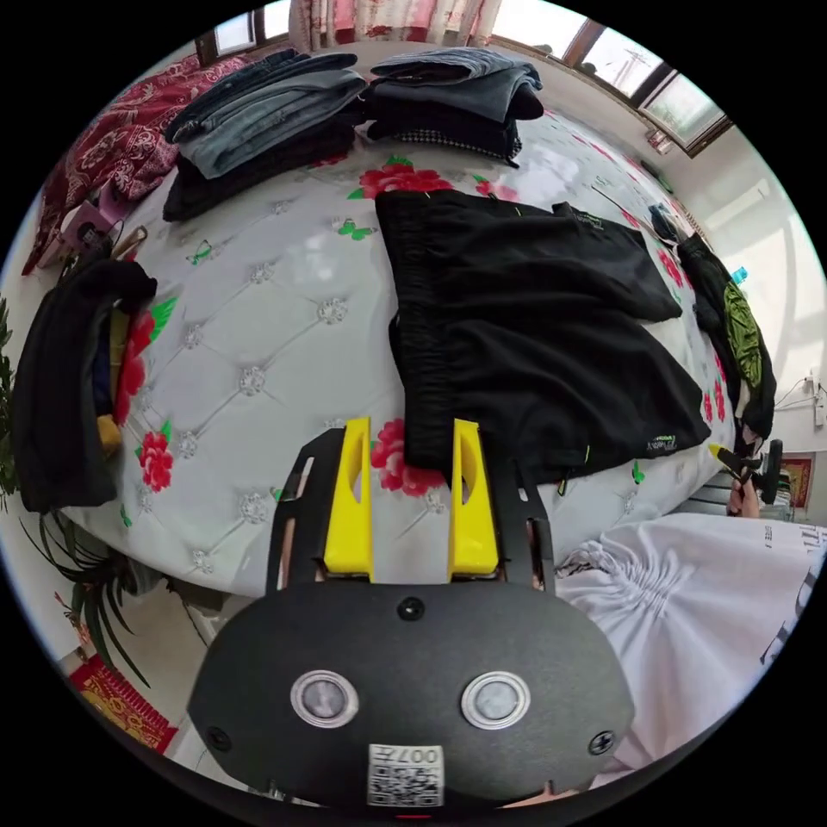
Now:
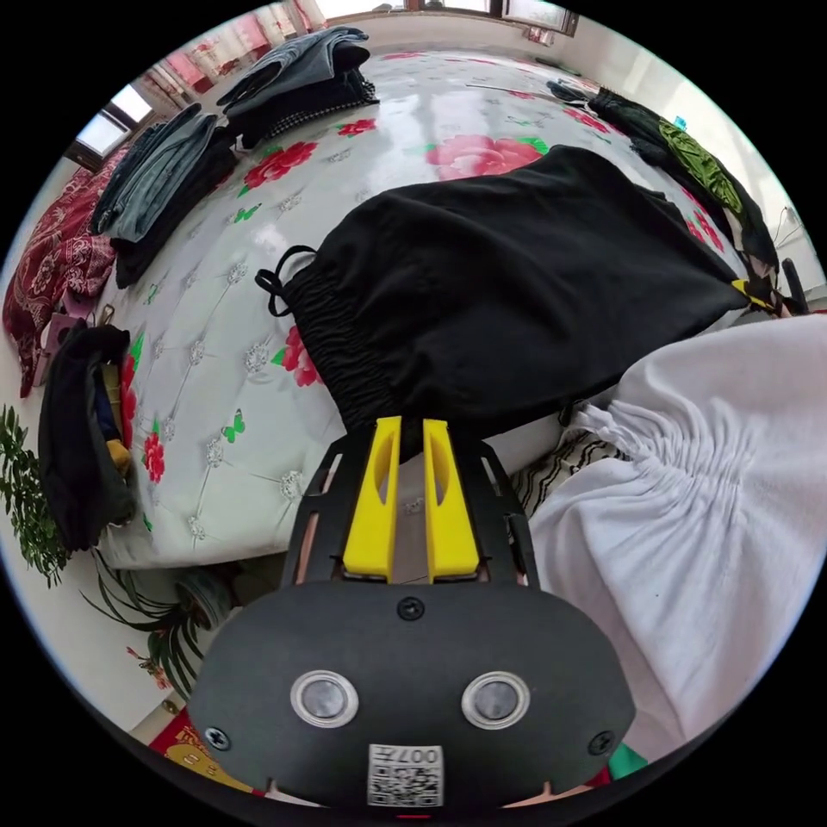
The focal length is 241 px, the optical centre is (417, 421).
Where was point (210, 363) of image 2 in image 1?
[270, 406]
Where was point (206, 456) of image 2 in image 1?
[241, 505]
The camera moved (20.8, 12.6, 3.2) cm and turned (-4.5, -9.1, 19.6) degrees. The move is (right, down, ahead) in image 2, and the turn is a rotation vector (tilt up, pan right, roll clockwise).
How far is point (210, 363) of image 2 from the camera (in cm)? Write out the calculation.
Match in image 1: (270, 406)
Lens distortion: too large to triangulate
Depth ≈ 34.4 cm
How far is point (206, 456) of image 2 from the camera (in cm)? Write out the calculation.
Match in image 1: (241, 505)
Lens distortion: too large to triangulate
Depth ≈ 33.5 cm
